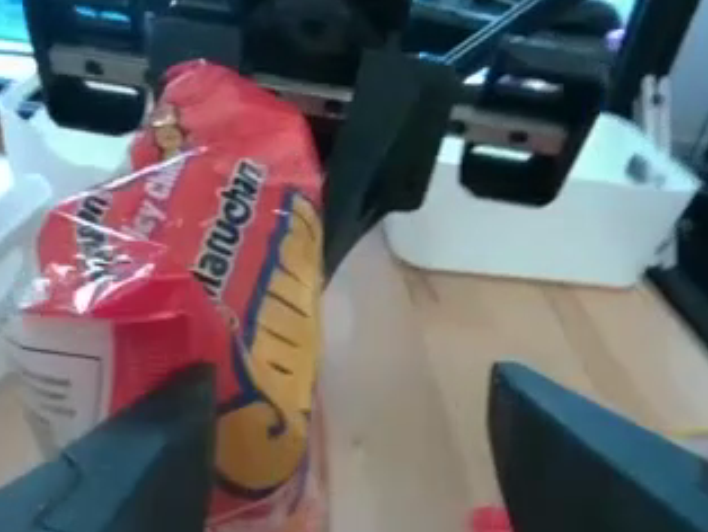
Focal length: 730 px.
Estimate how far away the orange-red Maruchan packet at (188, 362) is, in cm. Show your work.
Real size ~ 5.2 cm
Endpoints: (19, 365), (317, 360)
Apparent size = sqrt((317 - 19)**2 + (365 - 360)**2) = 298 px
Distance = focal length * real size / apparent size = 730 * 5.2 / 298 = 12.7 cm
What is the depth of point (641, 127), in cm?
57.1
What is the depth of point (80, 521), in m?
0.061
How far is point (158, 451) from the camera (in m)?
0.075
